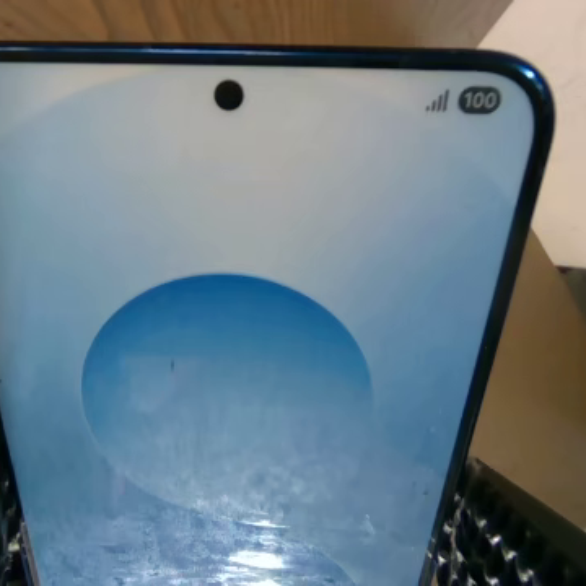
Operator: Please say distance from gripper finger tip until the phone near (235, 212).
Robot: approx 0.051 m
